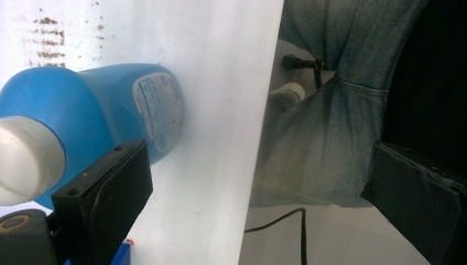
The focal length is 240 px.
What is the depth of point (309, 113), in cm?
42.5
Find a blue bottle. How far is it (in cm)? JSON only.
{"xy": [127, 105], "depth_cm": 12.5}
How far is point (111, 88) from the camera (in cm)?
11.3
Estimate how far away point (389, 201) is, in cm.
8.3
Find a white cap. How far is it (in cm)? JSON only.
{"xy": [25, 159], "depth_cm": 8.3}
